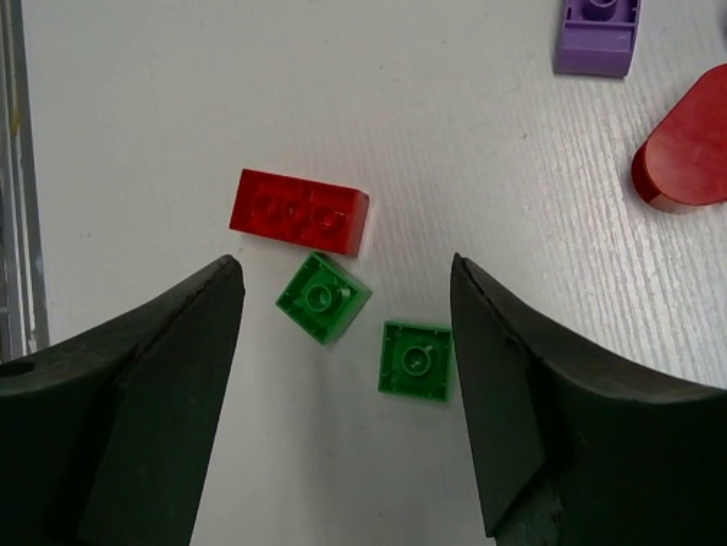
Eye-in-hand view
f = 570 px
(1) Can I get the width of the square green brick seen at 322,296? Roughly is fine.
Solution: Best guess: 0.03 metres.
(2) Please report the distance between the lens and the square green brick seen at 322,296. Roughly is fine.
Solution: Its depth is about 0.28 metres.
